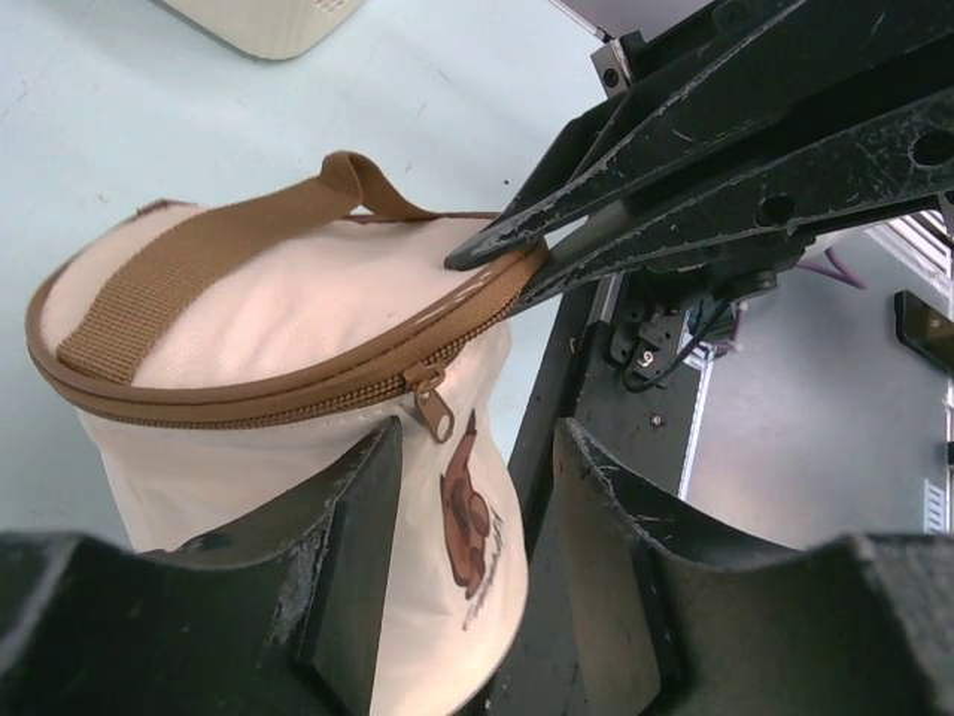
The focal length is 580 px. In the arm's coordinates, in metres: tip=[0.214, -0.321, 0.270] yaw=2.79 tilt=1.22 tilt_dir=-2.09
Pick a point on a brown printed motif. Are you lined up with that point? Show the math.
Brown printed motif: at (465, 506)
Spot straight below the gripper: (446, 443)
Offset right in the image ≈ 0.021 m
Offset up in the image ≈ -0.015 m
Image right, in the arm's axes = (cos(yaw), sin(yaw)) = (cos(2.79), sin(2.79)) = (-0.939, 0.344)
Image up, in the arm's axes = (-sin(yaw), cos(yaw)) = (-0.344, -0.939)
Move = offset right × image right + offset up × image up = 0.021 × (-0.939, 0.344) + (-0.015) × (-0.344, -0.939) = (-0.015, 0.021) m
Target = tip + move = (0.214, -0.321) + (-0.015, 0.021) = (0.199, -0.300) m
Distance to move = √((-0.015)² + 0.021²) = 0.026 m
Lined up (within 0.02 m)? 0.026 ≥ 0.02, so no
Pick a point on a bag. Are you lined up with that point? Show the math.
Bag: at (230, 343)
Spot straight below the gripper: (446, 443)
Offset right in the image ≈ -0.060 m
Offset up in the image ≈ 0.019 m
Image right, in the arm's axes = (cos(yaw), sin(yaw)) = (cos(2.79), sin(2.79)) = (-0.939, 0.344)
Image up, in the arm's axes = (-sin(yaw), cos(yaw)) = (-0.344, -0.939)
Move = offset right × image right + offset up × image up = -0.060 × (-0.939, 0.344) + 0.019 × (-0.344, -0.939) = (0.050, -0.038) m
Target = tip + move = (0.214, -0.321) + (0.050, -0.038) = (0.264, -0.359) m
Distance to move = √(0.050² + (-0.038)²) = 0.063 m
Lined up (within 0.02 m)? 0.063 ≥ 0.02, so no
